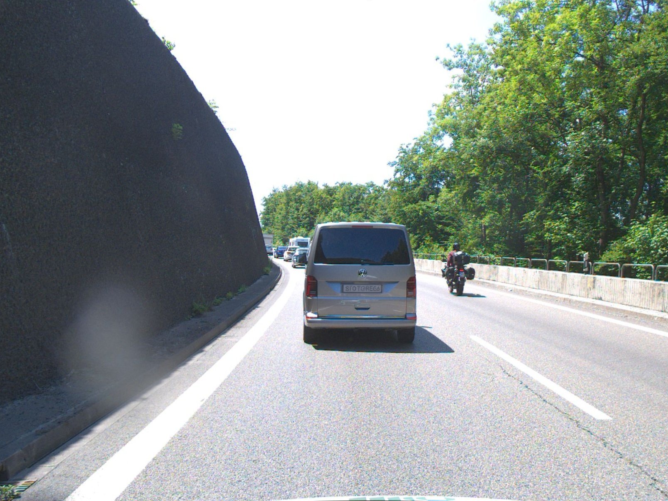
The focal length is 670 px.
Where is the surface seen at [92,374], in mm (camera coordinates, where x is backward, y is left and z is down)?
(-7533, 2640, 1292)

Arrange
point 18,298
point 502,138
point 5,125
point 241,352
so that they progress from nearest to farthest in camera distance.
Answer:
point 18,298, point 5,125, point 241,352, point 502,138

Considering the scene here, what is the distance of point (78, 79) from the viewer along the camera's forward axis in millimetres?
10223

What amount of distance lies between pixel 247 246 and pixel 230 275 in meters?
7.99

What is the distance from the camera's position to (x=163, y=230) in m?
12.9

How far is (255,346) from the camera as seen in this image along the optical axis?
10809 millimetres

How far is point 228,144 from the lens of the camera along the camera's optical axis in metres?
31.6

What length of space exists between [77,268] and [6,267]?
1754 millimetres

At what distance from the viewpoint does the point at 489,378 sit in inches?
322

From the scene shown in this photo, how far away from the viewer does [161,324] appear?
11.1 metres

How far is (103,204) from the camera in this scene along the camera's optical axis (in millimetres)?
9945

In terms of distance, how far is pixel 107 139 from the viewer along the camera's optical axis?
10827mm

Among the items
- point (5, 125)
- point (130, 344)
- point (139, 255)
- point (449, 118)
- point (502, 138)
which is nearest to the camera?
point (5, 125)

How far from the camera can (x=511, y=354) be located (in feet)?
33.6

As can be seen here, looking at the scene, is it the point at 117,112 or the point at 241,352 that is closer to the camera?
the point at 241,352

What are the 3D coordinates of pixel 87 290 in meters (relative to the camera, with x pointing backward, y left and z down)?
(-8.42, 3.01, 0.47)

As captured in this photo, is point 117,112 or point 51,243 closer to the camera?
point 51,243

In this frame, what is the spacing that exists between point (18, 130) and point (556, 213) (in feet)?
103

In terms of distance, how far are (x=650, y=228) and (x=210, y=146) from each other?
53.5ft

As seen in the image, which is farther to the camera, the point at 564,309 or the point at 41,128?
the point at 564,309

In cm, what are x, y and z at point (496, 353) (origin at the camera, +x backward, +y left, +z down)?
(-1028, -250, 151)

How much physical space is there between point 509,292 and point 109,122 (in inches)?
684

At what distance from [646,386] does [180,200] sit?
1060cm
